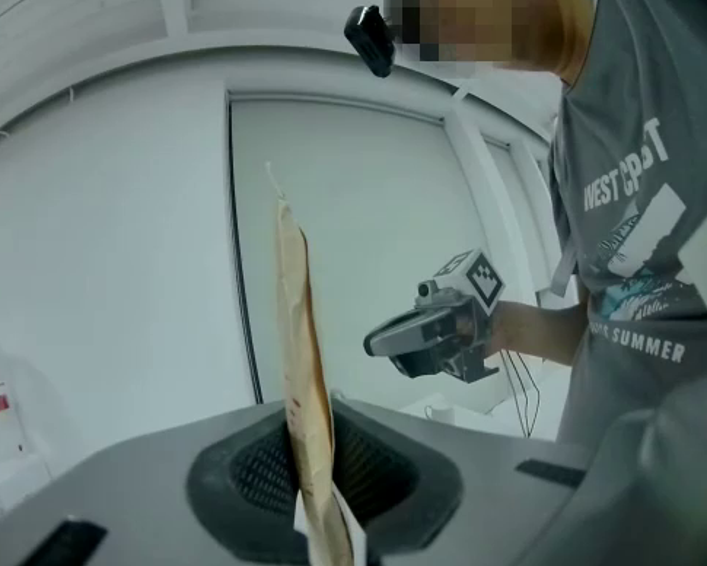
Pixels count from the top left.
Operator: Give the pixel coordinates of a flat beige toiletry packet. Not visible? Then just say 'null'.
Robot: (305, 406)
